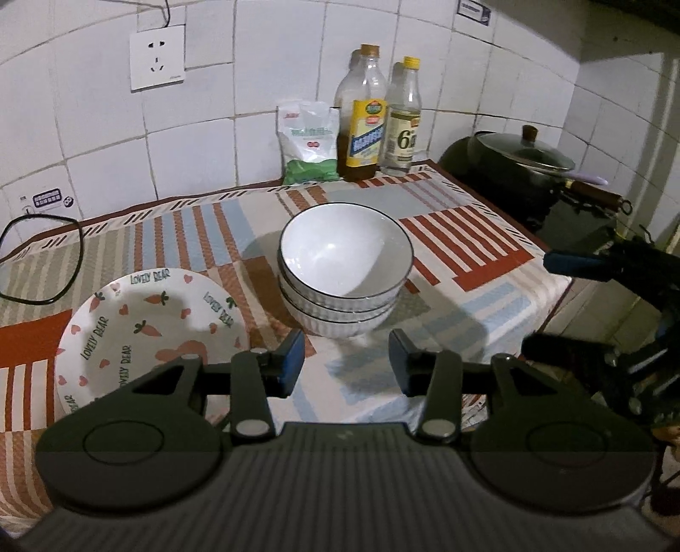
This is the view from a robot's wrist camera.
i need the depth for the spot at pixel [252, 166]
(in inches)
21.4 in or so.
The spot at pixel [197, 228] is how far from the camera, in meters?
Roughly 0.436 m.
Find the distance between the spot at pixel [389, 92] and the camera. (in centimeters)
56.2 cm or so.
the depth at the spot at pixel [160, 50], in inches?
Estimated at 12.9 in.
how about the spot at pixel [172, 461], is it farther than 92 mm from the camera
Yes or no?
no
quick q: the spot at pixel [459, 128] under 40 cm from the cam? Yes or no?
no
